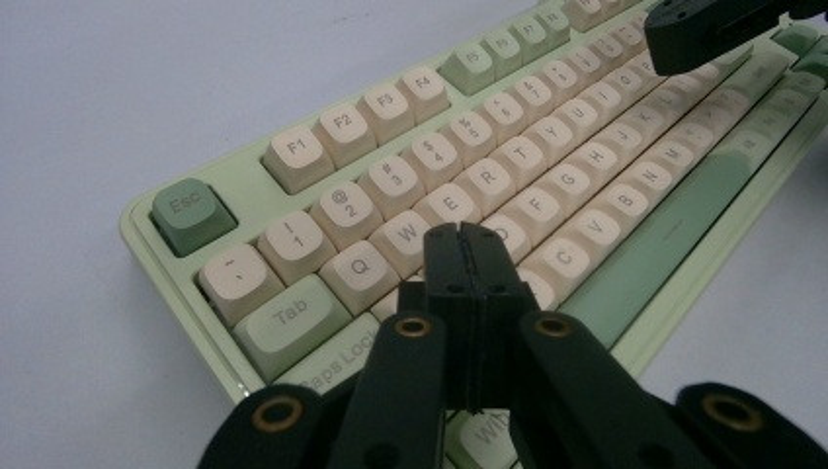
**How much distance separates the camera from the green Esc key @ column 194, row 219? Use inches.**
Around 4.8 in.

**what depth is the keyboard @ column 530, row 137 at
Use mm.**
Roughly 165 mm.

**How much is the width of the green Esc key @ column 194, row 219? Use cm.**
It measures about 1.8 cm.

